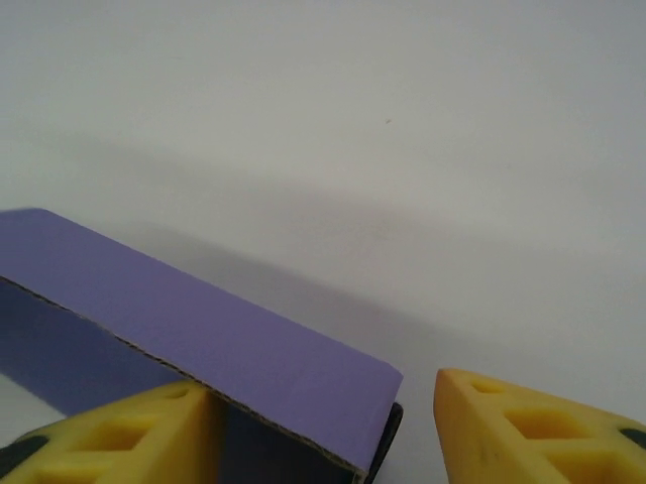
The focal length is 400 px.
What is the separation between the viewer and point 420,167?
29.3cm

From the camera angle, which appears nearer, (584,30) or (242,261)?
(242,261)

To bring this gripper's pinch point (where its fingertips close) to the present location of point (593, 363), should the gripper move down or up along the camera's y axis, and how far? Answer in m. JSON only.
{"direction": "down", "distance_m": 0.028}

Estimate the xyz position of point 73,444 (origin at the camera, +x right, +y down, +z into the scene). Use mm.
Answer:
(-41, 33, 63)

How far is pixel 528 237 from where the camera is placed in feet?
0.825

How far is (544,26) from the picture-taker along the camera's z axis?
39.8cm

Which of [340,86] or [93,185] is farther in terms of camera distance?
[340,86]

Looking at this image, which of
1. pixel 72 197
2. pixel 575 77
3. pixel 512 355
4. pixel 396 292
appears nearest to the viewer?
pixel 512 355

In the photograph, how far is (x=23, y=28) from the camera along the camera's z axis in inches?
18.56

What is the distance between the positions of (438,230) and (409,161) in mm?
67

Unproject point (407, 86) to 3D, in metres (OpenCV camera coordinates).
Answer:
(0.074, -0.140, 0.354)

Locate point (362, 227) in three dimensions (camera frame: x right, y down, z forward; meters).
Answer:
(0.025, -0.009, 0.265)

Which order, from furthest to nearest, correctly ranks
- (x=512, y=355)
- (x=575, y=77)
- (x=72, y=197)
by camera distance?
(x=575, y=77) > (x=72, y=197) > (x=512, y=355)

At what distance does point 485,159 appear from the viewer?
11.59 inches

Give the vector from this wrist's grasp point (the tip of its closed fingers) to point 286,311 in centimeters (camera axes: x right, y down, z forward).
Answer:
(-2.4, 0.5, 13.9)

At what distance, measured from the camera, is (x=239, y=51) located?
16.02 inches

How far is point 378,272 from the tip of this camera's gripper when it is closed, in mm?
154

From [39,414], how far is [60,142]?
236 millimetres

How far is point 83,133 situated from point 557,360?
0.397 meters

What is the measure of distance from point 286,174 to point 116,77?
23.6 cm

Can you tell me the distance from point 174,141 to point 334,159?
138 millimetres

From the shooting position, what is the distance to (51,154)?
33.0 cm

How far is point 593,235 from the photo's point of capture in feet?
0.818

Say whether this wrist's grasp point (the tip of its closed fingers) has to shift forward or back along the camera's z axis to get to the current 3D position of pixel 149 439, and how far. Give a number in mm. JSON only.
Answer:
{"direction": "back", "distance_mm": 29}

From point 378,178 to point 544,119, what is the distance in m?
0.151

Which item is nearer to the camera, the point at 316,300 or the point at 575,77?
the point at 316,300

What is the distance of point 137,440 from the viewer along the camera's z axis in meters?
0.073
